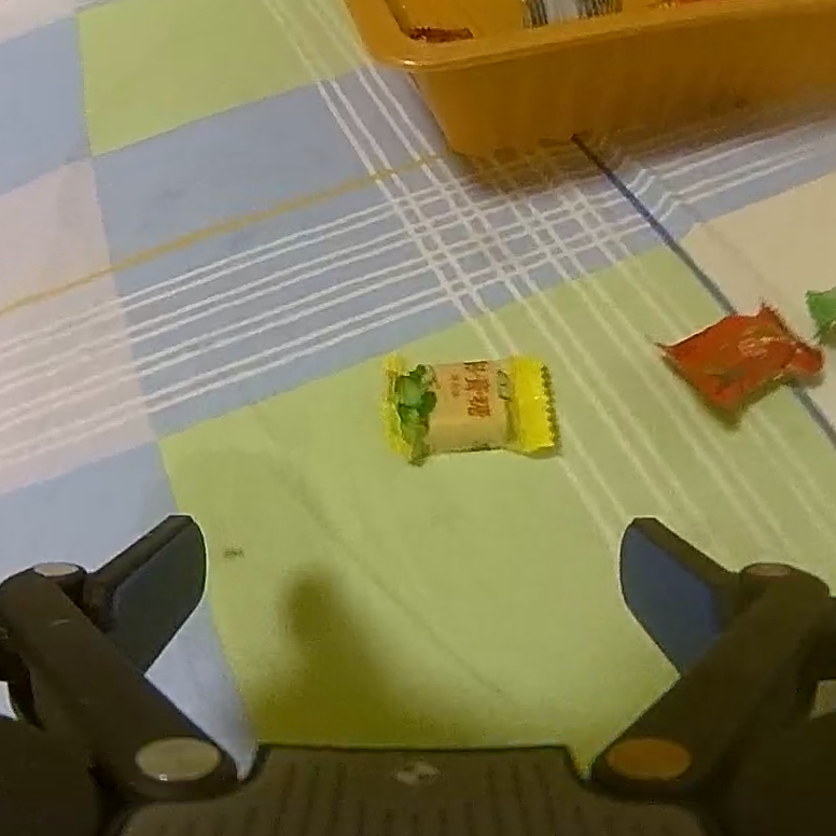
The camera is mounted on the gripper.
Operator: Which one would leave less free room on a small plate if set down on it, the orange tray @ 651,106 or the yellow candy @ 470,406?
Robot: the orange tray
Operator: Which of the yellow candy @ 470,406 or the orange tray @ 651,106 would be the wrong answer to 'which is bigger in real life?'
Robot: the yellow candy
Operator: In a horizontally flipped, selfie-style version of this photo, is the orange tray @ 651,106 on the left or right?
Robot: left
